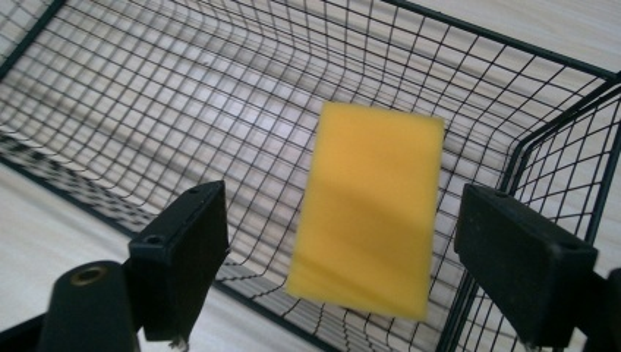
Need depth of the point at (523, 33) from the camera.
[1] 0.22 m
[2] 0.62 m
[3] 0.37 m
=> 1
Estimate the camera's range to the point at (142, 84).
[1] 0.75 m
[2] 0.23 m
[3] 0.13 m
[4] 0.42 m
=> 2
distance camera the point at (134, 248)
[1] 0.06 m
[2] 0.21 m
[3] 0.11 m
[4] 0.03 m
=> 1
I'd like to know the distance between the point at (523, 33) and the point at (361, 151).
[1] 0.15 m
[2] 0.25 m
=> 1
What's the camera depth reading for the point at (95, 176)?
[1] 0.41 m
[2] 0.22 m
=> 2
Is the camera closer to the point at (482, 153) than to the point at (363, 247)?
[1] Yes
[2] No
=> 2
